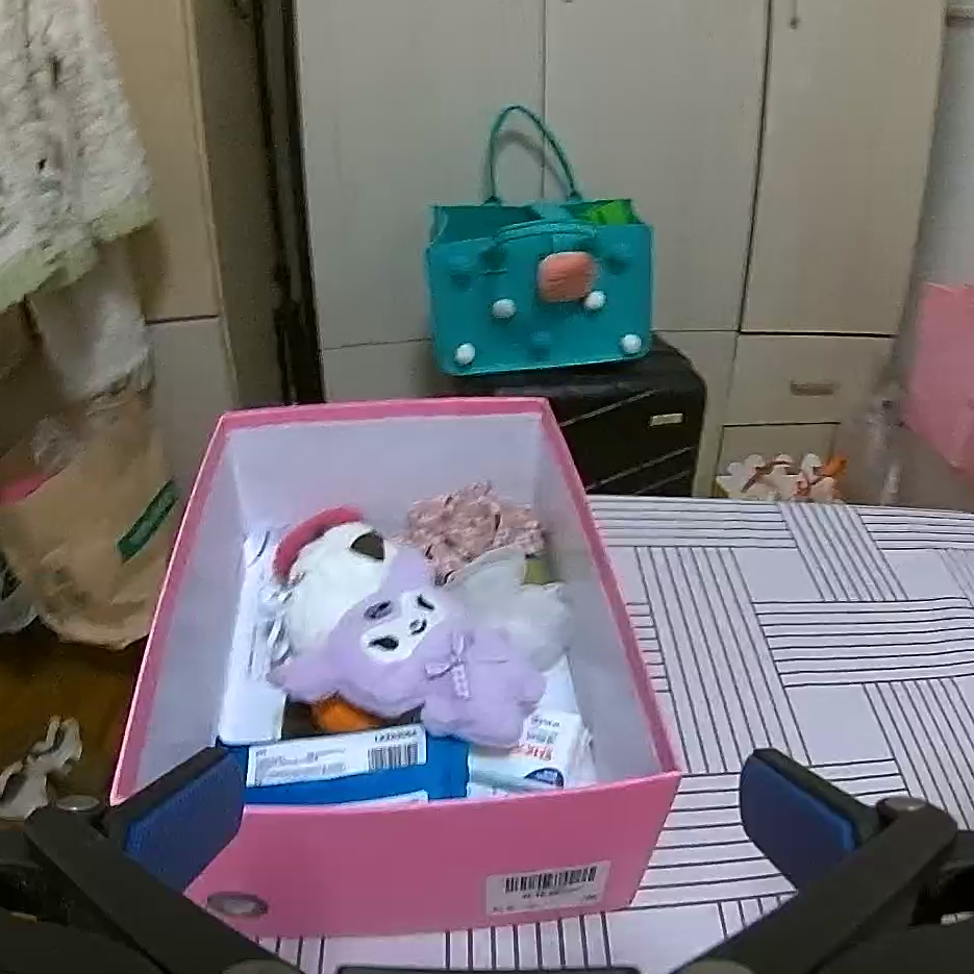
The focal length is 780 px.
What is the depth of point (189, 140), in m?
0.98
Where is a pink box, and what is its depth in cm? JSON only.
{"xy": [326, 869], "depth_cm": 26.4}
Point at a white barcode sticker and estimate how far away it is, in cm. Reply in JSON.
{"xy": [557, 888], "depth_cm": 29.1}
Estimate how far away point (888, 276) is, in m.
1.16
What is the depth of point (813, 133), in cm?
98.8
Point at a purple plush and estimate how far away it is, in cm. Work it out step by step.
Position in the image: (401, 648)
Edge pixels: (345, 614), (483, 745)
Span in the image = sqrt((483 - 345)^2 + (745 - 614)^2) = 190 px
True span ≈ 8.9 cm
Depth = focal length * true span / span in the image = 780 * 8.9 / 190 = 36.5 cm
